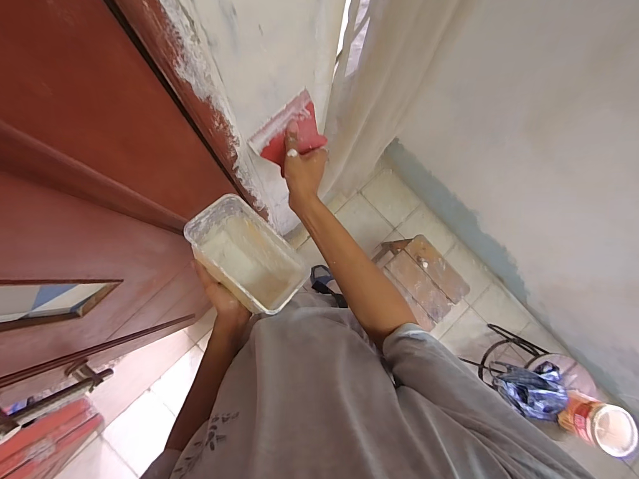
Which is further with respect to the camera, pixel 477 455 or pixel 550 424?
pixel 550 424

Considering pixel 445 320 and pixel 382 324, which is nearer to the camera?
pixel 382 324

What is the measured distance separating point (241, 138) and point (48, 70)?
0.26 metres

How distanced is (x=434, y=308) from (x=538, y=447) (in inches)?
36.35

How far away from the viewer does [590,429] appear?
1.07 m

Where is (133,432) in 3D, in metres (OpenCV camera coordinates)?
(-0.929, 0.960, 1.467)

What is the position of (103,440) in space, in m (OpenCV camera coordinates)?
(-1.056, 0.985, 1.438)

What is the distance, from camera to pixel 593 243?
1101mm

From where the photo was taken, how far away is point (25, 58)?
182 millimetres

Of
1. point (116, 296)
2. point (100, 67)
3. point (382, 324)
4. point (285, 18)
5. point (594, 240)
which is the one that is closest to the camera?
point (100, 67)

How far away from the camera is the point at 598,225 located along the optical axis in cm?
104.4

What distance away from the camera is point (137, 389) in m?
1.50

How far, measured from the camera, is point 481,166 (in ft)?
3.89

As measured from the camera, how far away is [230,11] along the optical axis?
0.844 ft

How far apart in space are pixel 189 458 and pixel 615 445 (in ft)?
5.17

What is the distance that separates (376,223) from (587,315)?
106.8 centimetres

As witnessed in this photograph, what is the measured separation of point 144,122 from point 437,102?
3.633ft

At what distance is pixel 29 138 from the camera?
225 millimetres

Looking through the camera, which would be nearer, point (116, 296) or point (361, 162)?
point (116, 296)

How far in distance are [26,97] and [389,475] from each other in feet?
1.21

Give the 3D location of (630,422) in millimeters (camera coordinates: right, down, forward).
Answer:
(1138, 672, 1077)

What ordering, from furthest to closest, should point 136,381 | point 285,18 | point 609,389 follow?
point 609,389, point 136,381, point 285,18

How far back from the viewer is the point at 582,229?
1.10 meters
